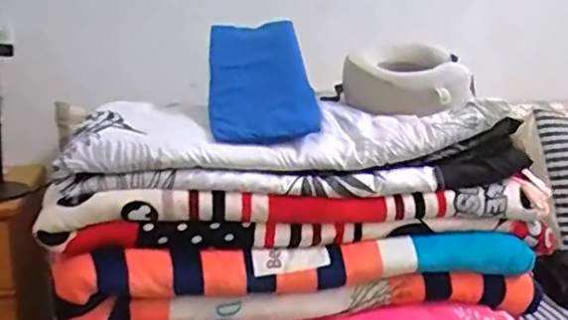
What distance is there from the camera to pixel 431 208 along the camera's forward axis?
1.09 meters

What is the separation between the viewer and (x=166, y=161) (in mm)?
1022

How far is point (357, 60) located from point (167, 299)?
2.020 feet

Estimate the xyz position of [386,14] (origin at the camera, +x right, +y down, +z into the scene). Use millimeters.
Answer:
(336, -476, 1966)

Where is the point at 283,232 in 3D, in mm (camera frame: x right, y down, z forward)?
(-1, 128, 1071)

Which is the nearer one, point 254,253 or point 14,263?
point 254,253

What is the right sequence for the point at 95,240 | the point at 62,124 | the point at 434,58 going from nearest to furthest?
the point at 95,240, the point at 434,58, the point at 62,124

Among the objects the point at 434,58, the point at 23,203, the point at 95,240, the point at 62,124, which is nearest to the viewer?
the point at 95,240

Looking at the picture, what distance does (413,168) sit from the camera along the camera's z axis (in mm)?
1084

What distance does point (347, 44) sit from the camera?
2003 mm

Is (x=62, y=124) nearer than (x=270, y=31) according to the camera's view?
No

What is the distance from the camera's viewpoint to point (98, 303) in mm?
1029

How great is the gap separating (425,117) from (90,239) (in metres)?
0.64

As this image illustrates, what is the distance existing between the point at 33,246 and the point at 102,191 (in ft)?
1.61

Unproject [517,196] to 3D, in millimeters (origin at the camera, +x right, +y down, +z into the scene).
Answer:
(429, 66, 1103)

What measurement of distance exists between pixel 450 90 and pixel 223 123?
0.45 meters

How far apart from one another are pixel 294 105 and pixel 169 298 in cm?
41.8

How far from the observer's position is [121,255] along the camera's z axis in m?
1.02

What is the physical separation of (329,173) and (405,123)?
0.19 meters

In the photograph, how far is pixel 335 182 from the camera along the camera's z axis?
1.07 m

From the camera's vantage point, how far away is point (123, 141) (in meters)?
1.03

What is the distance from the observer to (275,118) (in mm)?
1103

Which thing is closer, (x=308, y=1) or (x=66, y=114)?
(x=66, y=114)
